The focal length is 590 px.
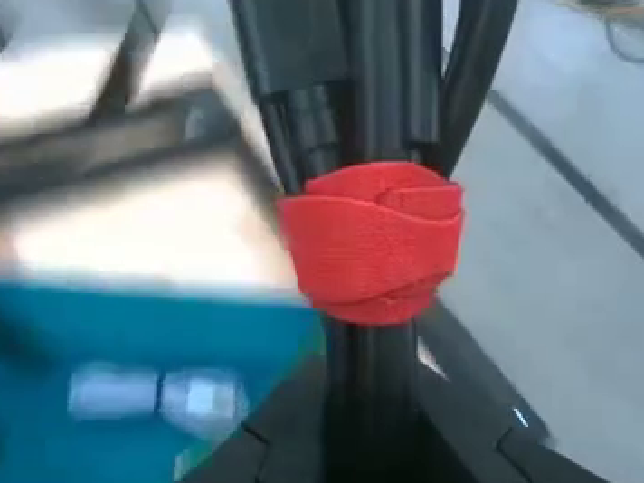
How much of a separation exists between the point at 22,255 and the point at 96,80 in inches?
7.66

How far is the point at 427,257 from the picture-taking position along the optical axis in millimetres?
76

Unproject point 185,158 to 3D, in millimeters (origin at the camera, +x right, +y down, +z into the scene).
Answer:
(-115, -69, 495)

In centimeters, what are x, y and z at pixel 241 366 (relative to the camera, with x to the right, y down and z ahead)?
(-5.5, 8.5, 39.6)

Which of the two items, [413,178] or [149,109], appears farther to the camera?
[149,109]

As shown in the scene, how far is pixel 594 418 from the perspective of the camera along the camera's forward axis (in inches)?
53.93

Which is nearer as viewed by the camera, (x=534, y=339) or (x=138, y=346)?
(x=138, y=346)

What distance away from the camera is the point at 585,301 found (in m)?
1.581

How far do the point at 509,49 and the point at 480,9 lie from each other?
2354mm

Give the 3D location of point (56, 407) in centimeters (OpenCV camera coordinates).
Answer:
(-16.5, 10.3, 35.3)

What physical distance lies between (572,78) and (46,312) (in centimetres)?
222.7

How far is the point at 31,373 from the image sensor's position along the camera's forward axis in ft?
1.190

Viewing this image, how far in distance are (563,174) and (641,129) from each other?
460 millimetres

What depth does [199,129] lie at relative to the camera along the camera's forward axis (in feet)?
1.663

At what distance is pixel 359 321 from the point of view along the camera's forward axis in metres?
0.077

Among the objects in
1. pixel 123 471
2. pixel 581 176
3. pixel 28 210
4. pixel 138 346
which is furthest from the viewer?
pixel 581 176

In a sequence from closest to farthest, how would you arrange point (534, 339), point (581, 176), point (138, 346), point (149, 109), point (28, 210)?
point (138, 346), point (28, 210), point (149, 109), point (534, 339), point (581, 176)

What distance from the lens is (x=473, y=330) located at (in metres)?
1.449

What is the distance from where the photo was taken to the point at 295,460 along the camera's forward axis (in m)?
0.065

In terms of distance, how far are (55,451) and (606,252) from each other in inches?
66.12

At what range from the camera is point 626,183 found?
190.3 centimetres

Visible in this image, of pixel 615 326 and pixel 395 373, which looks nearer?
pixel 395 373

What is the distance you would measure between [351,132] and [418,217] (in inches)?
0.54
